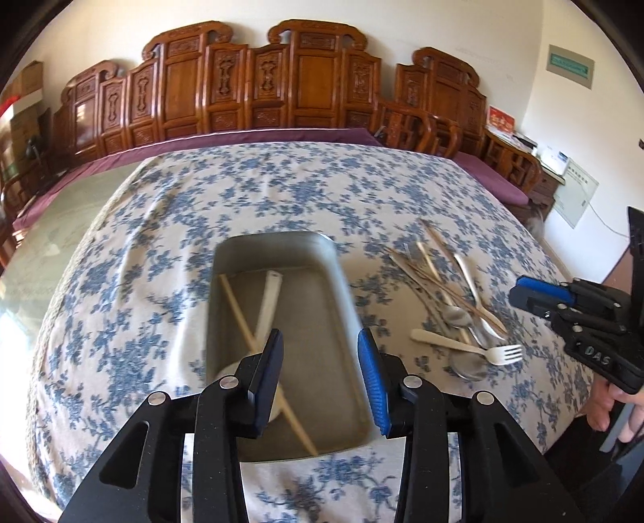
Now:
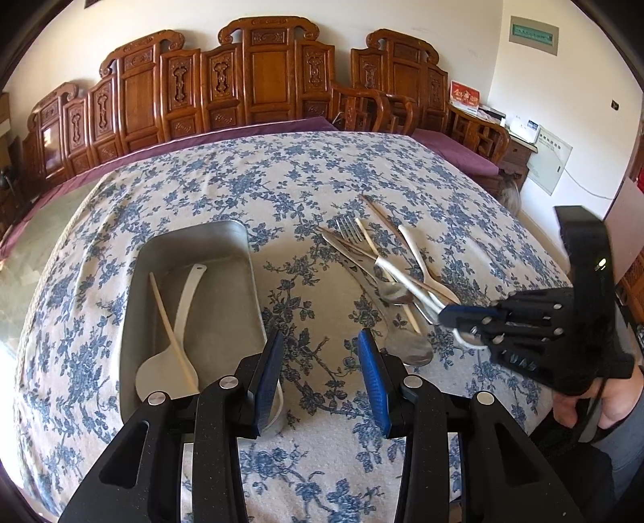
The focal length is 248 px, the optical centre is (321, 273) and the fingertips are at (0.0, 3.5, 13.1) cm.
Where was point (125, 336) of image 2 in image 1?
[207, 341]
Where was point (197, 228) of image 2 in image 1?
[277, 235]
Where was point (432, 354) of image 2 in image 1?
[486, 374]
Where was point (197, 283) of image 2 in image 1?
[277, 291]
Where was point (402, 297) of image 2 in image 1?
[466, 322]
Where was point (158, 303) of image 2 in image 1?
[234, 308]
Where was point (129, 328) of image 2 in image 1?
[211, 334]
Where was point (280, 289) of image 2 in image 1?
[357, 305]
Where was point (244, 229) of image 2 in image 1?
[330, 243]
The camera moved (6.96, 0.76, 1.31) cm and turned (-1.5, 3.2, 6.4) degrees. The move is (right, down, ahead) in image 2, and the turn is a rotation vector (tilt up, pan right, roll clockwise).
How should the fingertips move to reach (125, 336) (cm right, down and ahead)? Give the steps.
In image 1: (207, 341)
Lens distortion: too large to triangulate
Estimated depth ≈ 14.8 cm
Right of the camera ≈ -15.8 cm
Down from the camera ≈ 5.0 cm
Offset = (right, down, depth) − fingertips = (-15.8, 5.0, 14.8) − (0.0, 3.5, 13.1) = (-15.8, 1.5, 1.7) cm
Between the fingers? no
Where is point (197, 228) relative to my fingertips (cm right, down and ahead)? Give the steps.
In image 1: (277, 235)
Lens distortion: too large to triangulate
Estimated depth ≈ 24.0 cm
Right of the camera ≈ -13.4 cm
Down from the camera ≈ -4.9 cm
Offset = (right, down, depth) − fingertips = (-13.4, -4.9, 24.0) − (0.0, 3.5, 13.1) = (-13.4, -8.4, 10.9) cm
Between the fingers? no
